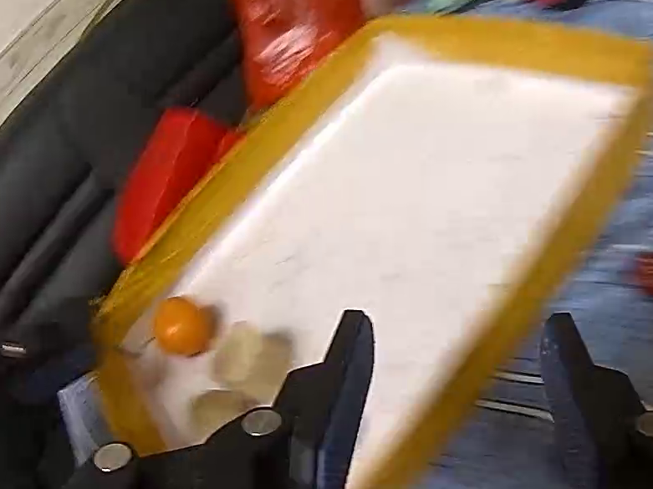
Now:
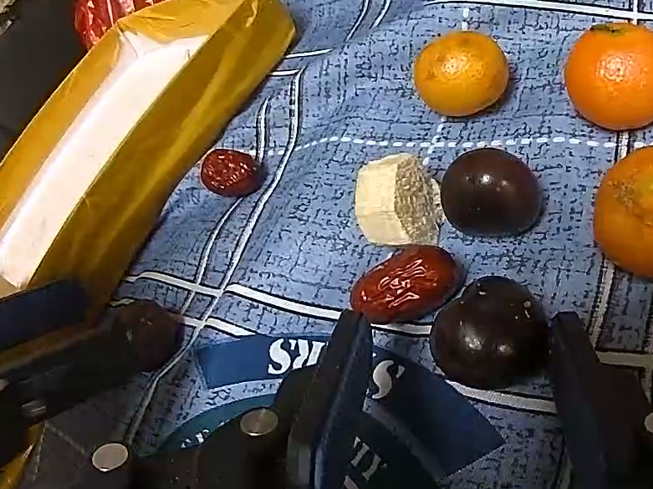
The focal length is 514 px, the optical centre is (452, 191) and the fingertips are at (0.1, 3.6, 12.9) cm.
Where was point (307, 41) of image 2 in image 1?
out of view
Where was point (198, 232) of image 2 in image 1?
[623, 339]
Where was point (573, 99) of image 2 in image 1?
out of view
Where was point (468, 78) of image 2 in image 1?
out of view
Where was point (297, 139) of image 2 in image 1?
out of view
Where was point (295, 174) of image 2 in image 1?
out of view
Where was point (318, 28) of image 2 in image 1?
out of view
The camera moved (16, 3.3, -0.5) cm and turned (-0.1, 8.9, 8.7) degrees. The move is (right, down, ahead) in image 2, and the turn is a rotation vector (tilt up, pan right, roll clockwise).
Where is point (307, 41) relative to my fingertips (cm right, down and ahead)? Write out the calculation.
Same point in image 1: out of view, so can't triangulate
Depth by eye ~ 28.2 cm
Right of the camera ~ -8.4 cm
Down from the camera ~ -8.8 cm
From the fingertips = (right, down, depth) - fingertips = (-8.4, -8.8, 28.2) - (0.1, 3.6, 12.9) = (-8.5, -12.4, 15.3) cm
Would the fingertips close on that exact spot? no
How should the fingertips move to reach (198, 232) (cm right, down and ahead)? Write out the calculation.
Same point in image 1: (623, 339)
Lens distortion: too large to triangulate
Depth by eye ~ 20.5 cm
Right of the camera ~ -11.1 cm
Down from the camera ~ 1.8 cm
From the fingertips = (right, down, depth) - fingertips = (-11.1, 1.8, 20.5) - (0.1, 3.6, 12.9) = (-11.2, -1.8, 7.6) cm
Would the fingertips close on that exact spot? no
